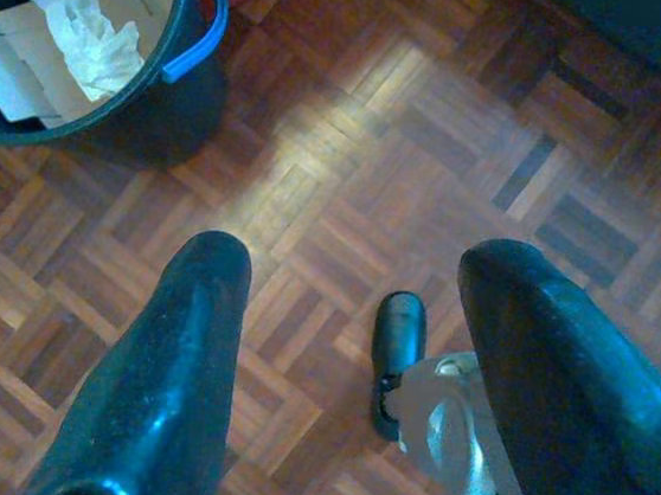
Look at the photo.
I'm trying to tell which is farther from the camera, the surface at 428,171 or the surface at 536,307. surface at 428,171
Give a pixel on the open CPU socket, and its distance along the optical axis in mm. Not in the image
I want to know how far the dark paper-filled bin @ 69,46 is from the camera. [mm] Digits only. 557
